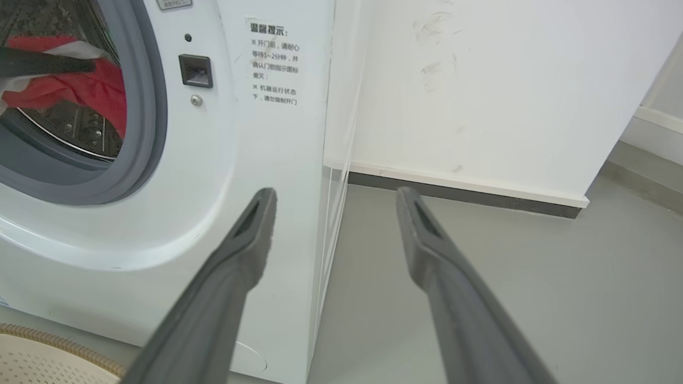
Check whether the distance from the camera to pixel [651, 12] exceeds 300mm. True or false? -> true
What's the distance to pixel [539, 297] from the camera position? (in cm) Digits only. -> 67.1
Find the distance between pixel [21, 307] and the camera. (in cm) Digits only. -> 47.4
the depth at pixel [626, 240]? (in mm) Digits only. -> 838
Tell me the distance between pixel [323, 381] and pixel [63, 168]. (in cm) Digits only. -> 48.2
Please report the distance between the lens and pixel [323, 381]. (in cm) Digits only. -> 49.6
